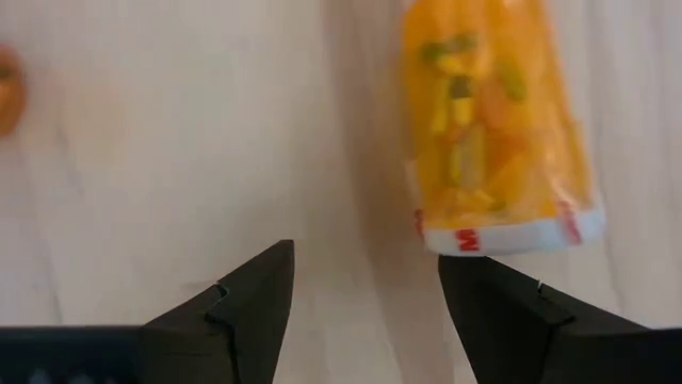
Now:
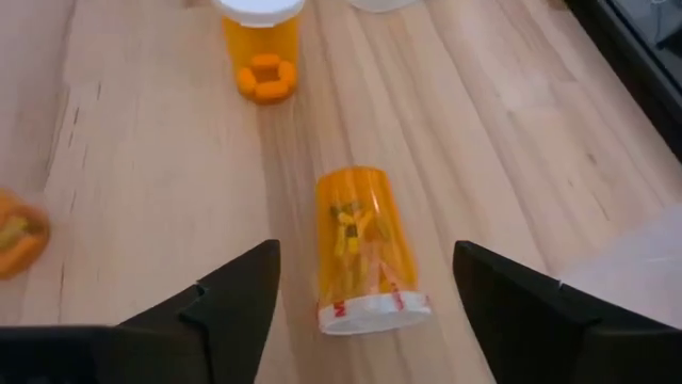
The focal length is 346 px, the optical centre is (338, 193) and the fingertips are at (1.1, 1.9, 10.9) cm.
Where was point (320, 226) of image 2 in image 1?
[409, 77]
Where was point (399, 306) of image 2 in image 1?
[572, 239]
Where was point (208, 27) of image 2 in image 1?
out of view
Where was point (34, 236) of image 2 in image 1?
[4, 83]
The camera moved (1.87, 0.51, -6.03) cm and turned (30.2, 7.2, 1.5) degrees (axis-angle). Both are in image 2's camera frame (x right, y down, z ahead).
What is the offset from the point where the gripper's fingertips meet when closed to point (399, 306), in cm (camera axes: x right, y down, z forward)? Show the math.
Match in image 1: (572, 239)
Lens distortion: small
Without the rotation = (572, 239) rotated by (-30.2, -7.2, -1.5) degrees = (561, 439)
Shift in x = 561 - 399 = 162 px
Pixels from centre = 561 - 338 = 223 px
Depth = (focal length · move right - pixels from centre · move ahead) / shift = (346 · 1.87 - 223 · (-6.03)) / 162 = (647.02 - (-1344.69)) / 162 = 1991.71 / 162 = 12.3 cm
Right of the camera = (x - centre x) · depth / focal length = (399 - 338) · 12.3 / 346 = 2.2 cm
Down from the camera = (y - centre y) · depth / focal length = (306 - 193) · 12.3 / 346 = 4.0 cm
Offset = (right, down, depth) - fingertips = (2.2, 4.0, 12.3) - (1.1, 1.9, 10.9) = (1.1, 2.1, 1.4) cm
If I closed now, would that point be between the fingertips? no
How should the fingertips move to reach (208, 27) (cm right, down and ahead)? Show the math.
Match in image 1: out of view, so can't triangulate
Depth by eye ≈ 24.0 cm
Right of the camera = (x - centre x) · depth / focal length = (208 - 338) · 24.0 / 346 = -9.0 cm
Down from the camera = (y - centre y) · depth / focal length = (27 - 193) · 24.0 / 346 = -11.5 cm
Offset = (right, down, depth) - fingertips = (-9.0, -11.5, 24.0) - (1.1, 1.9, 10.9) = (-10.1, -13.4, 13.1) cm
If I closed now, would that point be between the fingertips? no
